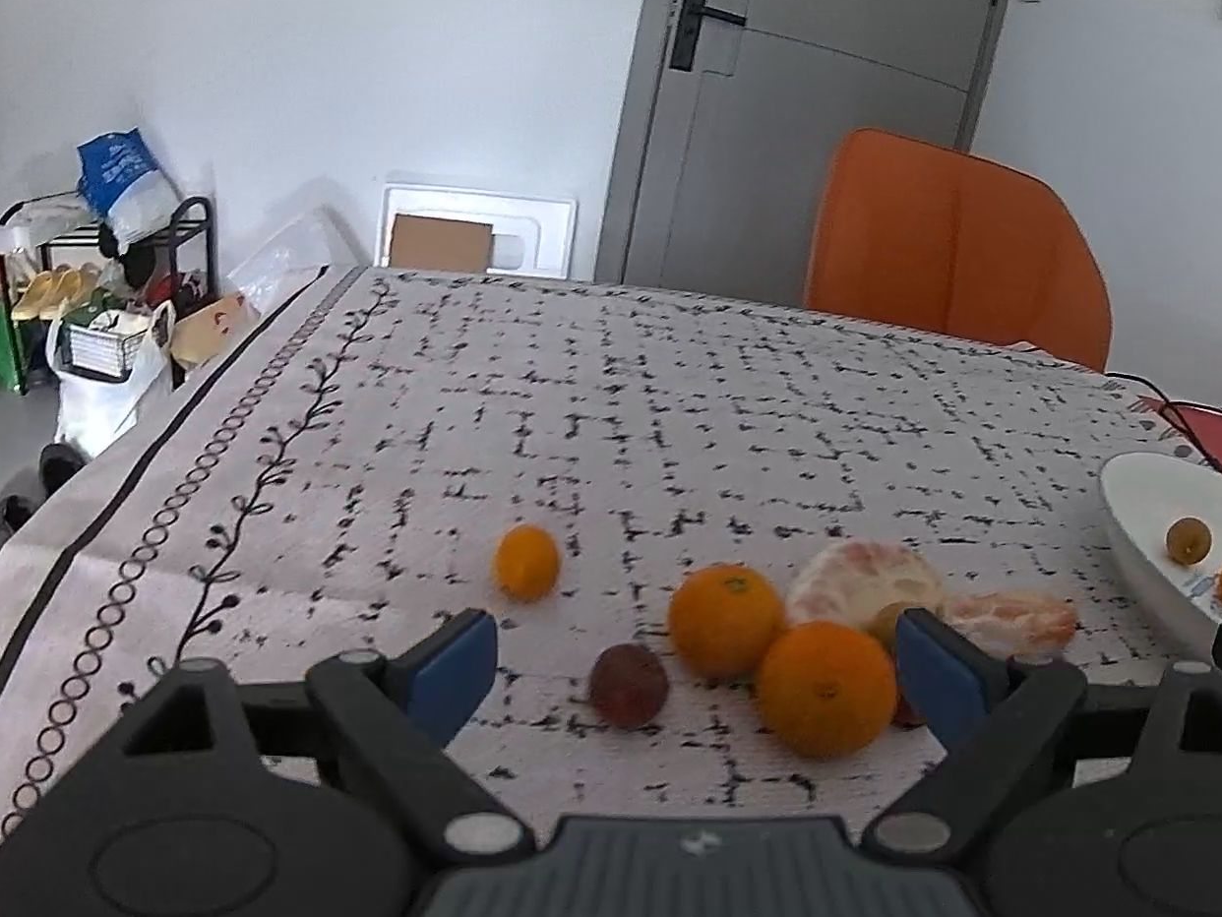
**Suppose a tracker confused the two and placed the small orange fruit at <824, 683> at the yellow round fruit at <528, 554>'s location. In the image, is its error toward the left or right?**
left

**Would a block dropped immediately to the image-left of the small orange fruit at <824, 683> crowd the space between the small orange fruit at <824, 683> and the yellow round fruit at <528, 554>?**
yes

